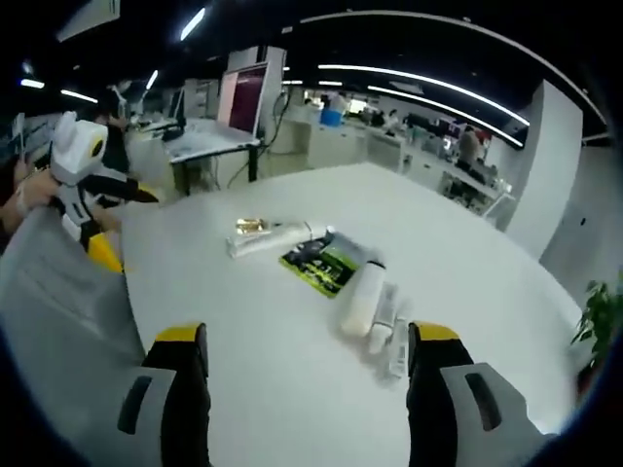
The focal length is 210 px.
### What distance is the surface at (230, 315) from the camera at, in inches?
9.9

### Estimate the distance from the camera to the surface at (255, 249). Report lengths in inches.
14.1

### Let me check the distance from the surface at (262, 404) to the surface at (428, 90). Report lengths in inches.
201.1

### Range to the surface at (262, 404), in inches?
6.4

